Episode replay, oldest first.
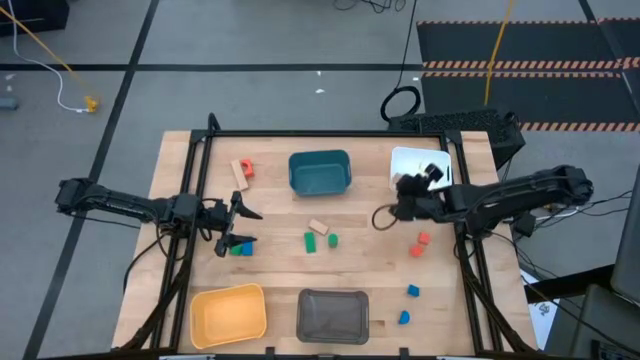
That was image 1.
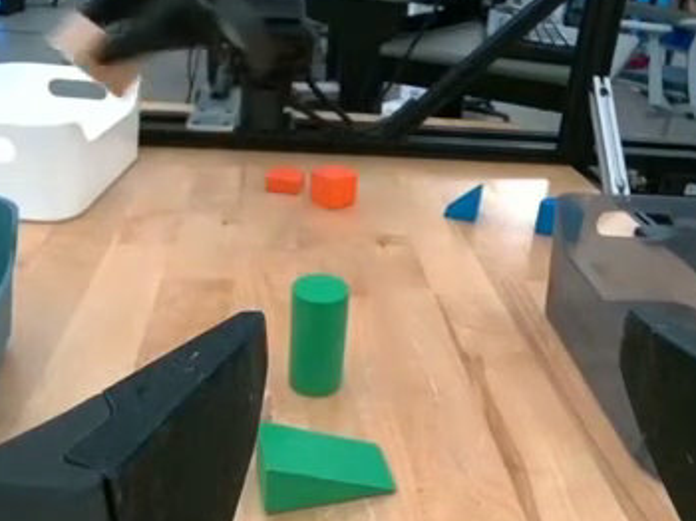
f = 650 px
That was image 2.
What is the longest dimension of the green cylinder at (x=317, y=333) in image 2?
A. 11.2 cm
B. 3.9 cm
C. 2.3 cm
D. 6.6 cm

D

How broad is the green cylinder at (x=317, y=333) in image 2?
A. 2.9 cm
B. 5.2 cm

A

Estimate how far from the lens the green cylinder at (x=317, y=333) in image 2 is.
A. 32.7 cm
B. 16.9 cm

A

